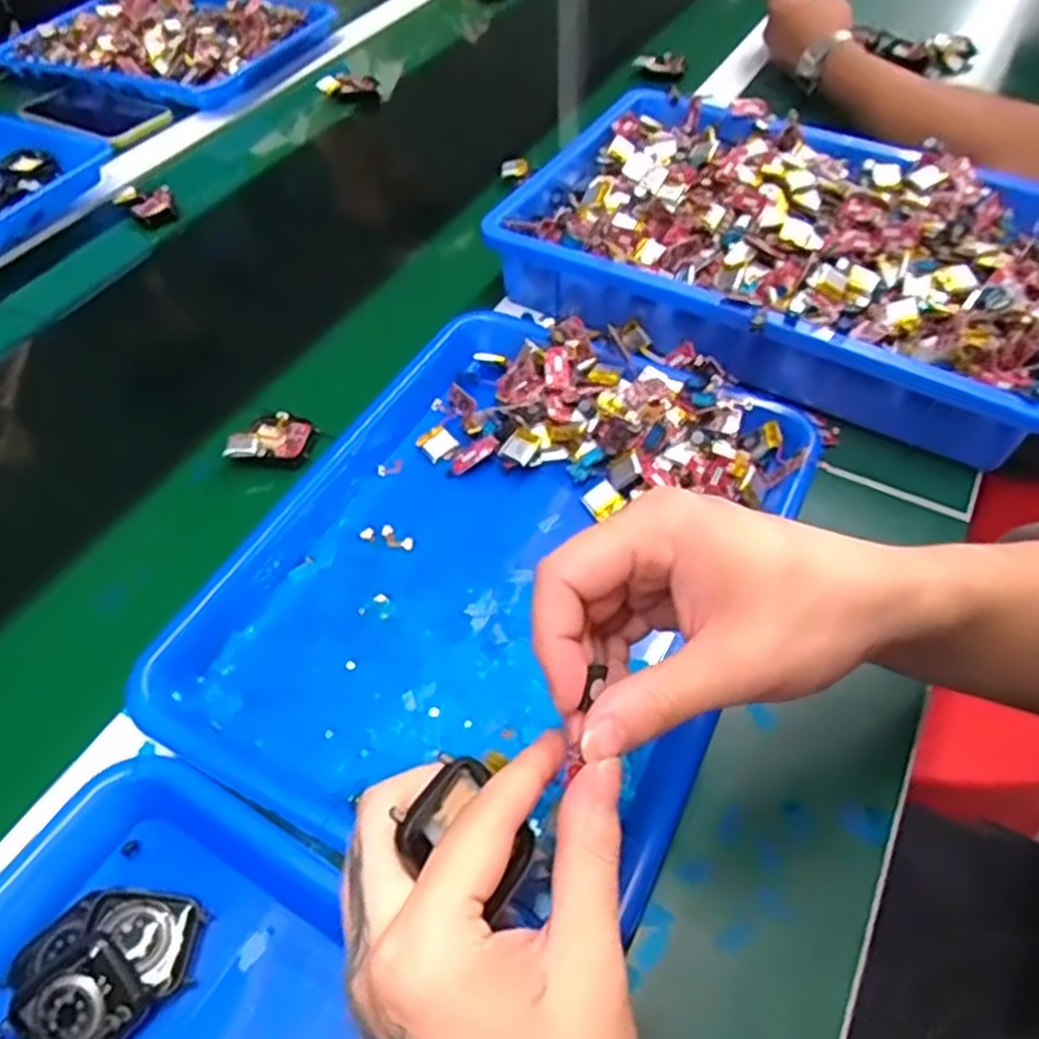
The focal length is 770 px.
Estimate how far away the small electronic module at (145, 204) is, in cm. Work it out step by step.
Edge pixels: (113, 204), (176, 204)
Real size ≈ 5.5 cm
Apparent size = 176 - 113 = 63 px
Depth = focal length · real size / apparent size = 770 · 5.5 / 63 = 67.2 cm
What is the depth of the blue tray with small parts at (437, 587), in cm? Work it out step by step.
Edge pixels: (537, 325), (163, 747)
Real size ≈ 31.0 cm
Apparent size = √((537 - 163)² + (747 - 325)²) = 564 px
Depth = focal length · real size / apparent size = 770 · 31.0 / 564 = 42.3 cm
